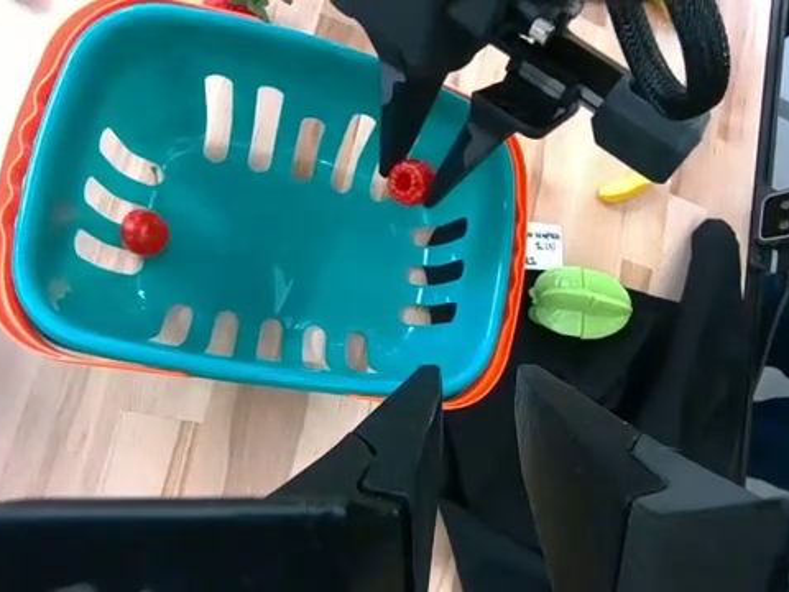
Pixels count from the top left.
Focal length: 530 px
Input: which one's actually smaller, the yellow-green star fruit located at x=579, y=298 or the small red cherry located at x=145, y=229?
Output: small red cherry
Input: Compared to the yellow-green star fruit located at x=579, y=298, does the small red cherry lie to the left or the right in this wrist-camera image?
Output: left
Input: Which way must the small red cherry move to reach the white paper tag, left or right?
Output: right
